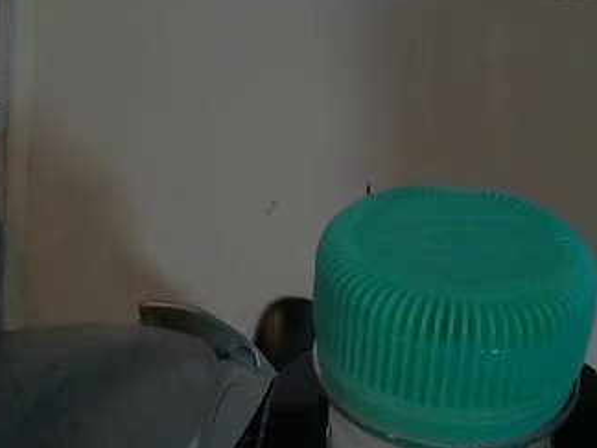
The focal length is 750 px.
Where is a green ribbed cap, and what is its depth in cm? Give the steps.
Position in the image: (456, 295)
Edge pixels: (313, 310), (590, 327)
Size in the image = √((590 - 313)² + (327 - 310)²) = 278 px
Physical size ≈ 2.7 cm
Distance from the camera = focal length · physical size / size in the image = 750 · 2.7 / 278 = 7.3 cm
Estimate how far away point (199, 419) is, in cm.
27.1
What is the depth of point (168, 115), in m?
0.657
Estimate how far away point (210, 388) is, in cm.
28.0
